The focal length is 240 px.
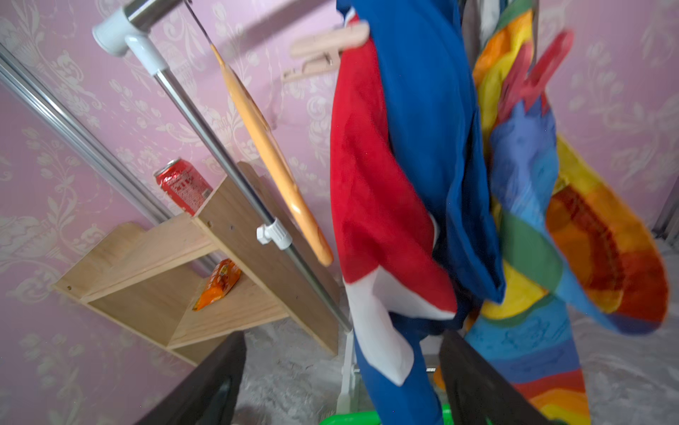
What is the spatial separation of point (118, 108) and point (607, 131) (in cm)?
99.9

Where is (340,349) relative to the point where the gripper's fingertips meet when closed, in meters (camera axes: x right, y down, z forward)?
(0.000, 0.297, 0.537)

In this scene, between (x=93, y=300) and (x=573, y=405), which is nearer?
(x=573, y=405)

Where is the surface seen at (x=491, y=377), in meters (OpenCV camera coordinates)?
(0.044, 0.046, 0.069)

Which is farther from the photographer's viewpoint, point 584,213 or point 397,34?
point 584,213

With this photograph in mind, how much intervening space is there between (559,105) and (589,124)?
0.239 feet

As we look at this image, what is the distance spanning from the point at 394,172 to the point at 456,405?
4.49 inches

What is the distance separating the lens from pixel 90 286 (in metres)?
0.516

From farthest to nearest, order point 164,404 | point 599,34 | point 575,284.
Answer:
point 599,34, point 575,284, point 164,404

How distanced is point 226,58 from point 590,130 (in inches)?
27.13

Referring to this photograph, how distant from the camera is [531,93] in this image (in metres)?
0.149

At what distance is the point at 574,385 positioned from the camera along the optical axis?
21.3 cm

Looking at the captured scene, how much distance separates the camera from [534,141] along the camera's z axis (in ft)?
0.504

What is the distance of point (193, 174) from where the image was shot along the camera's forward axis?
0.444 metres

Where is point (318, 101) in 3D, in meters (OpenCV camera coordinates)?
(-0.043, -0.197, 0.471)

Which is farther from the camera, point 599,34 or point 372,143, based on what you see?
point 599,34

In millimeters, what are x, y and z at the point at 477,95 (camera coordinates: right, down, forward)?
(89, -68, 154)

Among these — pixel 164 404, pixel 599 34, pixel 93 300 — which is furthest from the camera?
pixel 93 300

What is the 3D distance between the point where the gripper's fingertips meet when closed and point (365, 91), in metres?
0.138

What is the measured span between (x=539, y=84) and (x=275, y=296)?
477 millimetres

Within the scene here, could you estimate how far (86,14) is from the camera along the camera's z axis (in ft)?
1.416

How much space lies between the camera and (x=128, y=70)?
0.483 metres

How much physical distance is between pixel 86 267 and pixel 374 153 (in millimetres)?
704

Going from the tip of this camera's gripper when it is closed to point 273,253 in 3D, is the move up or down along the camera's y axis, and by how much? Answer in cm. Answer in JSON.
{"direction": "down", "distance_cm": 3.8}

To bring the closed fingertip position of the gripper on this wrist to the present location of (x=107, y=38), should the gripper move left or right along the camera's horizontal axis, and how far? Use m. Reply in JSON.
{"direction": "left", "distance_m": 0.247}

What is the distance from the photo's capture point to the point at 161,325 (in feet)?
2.036

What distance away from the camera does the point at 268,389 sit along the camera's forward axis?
0.635 metres
